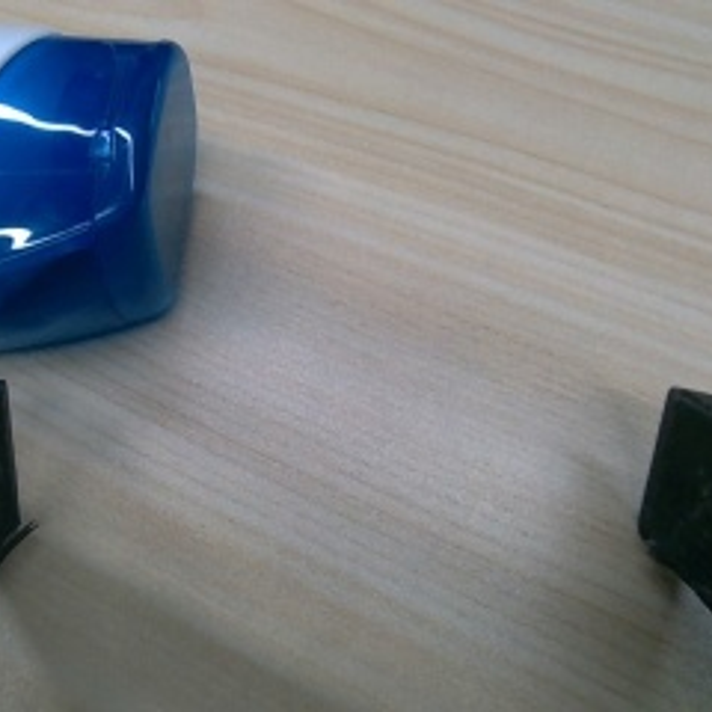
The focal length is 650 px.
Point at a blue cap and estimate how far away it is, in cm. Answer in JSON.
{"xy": [31, 259], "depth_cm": 8.7}
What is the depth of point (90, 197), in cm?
8.6
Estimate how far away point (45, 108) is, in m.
0.088
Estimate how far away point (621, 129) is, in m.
0.133
